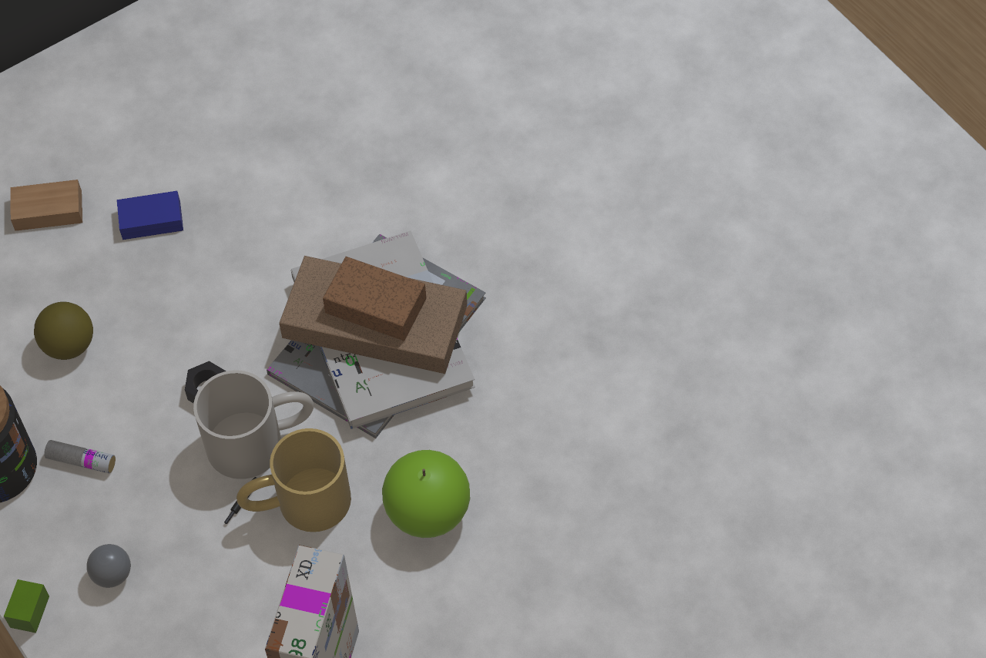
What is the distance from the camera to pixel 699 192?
205.3 centimetres

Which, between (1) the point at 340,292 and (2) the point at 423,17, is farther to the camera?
(2) the point at 423,17

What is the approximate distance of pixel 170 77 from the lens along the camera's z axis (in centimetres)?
214.5

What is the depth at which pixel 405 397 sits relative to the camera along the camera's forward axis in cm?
190.3

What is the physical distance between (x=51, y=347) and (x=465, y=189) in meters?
0.451

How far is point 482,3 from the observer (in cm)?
219.0

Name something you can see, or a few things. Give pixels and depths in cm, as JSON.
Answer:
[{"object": "box", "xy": [374, 298], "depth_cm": 189.3}, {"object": "block", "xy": [46, 205], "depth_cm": 203.5}]

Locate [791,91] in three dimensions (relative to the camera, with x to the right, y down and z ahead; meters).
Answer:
(0.317, -0.252, 2.118)

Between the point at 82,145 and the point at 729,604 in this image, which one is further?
the point at 82,145

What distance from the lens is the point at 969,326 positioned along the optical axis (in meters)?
1.962

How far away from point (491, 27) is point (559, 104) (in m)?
0.129

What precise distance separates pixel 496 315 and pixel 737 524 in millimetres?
322

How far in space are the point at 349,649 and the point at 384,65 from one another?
679mm

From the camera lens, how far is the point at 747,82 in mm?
2125

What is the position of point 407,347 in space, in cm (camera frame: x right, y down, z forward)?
(-8.1, 1.8, 189.7)

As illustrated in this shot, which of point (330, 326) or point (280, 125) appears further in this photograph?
point (280, 125)

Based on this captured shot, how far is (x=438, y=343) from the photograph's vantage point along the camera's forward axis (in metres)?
1.899

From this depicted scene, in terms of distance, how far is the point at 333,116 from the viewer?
2.113 m
